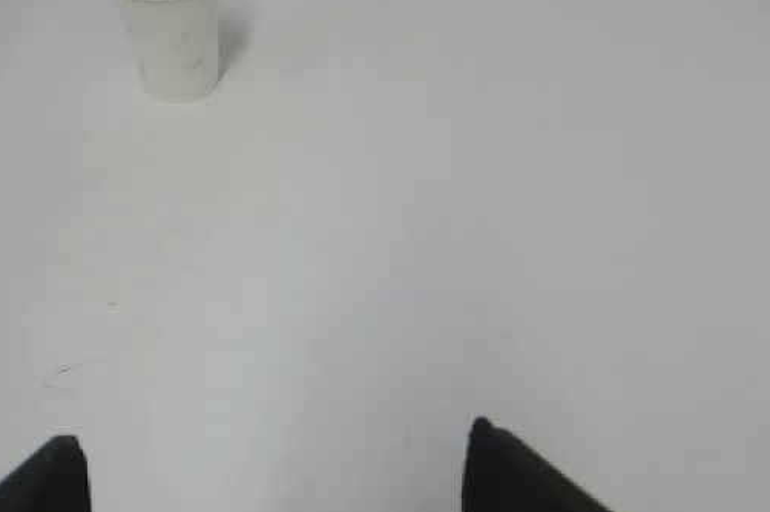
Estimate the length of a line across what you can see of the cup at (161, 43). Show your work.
Actual size ~ 5.7 cm
Edge pixels: (129, 43), (220, 43)
Apparent size = 220 - 129 = 91 px
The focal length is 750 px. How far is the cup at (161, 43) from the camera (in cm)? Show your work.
Depth = focal length * actual size / apparent size = 750 * 5.7 / 91 = 47.0 cm
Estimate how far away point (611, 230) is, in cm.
43.4
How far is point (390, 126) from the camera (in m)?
0.487
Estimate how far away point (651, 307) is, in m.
0.403
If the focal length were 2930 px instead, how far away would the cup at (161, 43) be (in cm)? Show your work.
Depth = focal length * actual size / apparent size = 2930 * 5.7 / 91 = 183.5 cm
